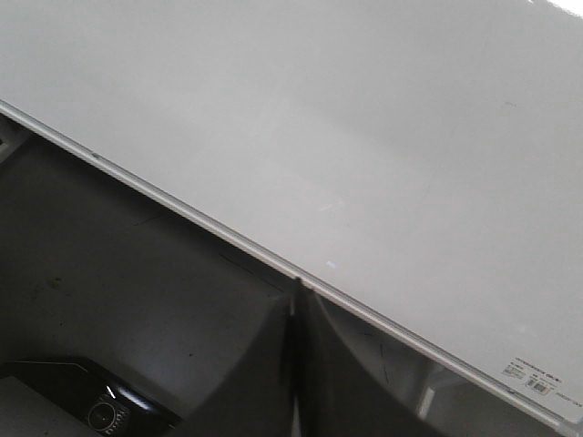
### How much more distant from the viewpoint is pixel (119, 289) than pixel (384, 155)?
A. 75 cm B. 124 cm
A

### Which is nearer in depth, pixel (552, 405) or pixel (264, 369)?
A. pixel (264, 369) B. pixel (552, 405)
A

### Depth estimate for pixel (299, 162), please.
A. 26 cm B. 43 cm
B

